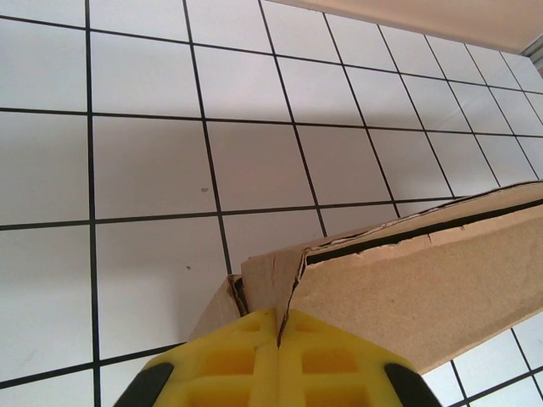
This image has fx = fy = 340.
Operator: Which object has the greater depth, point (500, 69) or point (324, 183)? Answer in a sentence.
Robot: I think point (500, 69).
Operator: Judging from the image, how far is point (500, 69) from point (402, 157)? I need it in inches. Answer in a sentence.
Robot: They're about 14.9 inches apart.
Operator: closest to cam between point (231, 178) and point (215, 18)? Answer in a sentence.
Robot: The closer one is point (231, 178).
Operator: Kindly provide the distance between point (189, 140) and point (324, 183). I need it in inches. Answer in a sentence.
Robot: That's roughly 5.6 inches.
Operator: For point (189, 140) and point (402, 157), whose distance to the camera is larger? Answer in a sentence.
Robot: I think point (402, 157).
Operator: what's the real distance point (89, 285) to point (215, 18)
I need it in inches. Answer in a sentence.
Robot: My estimate is 12.8 inches.
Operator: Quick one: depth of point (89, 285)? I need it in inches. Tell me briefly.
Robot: Looks like 9.3 inches.
